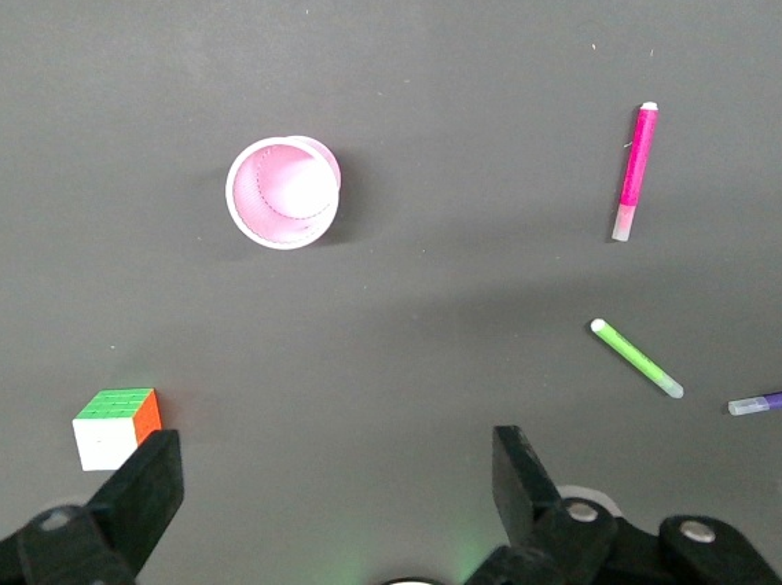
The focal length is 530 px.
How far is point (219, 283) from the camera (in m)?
0.55
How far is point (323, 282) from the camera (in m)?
0.55
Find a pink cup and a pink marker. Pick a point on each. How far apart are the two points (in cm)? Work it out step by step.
Pink cup: at (282, 194), depth ≈ 52.2 cm
Pink marker: at (637, 172), depth ≈ 50.9 cm
Gap across the image ≈ 34.3 cm
Depth gap = 52.2 - 50.9 = 1.3 cm
Distance = √(gap across the image² + depth gap²) = √(34.3² + 1.3²) = 34.3 cm
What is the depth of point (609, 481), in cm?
61.7
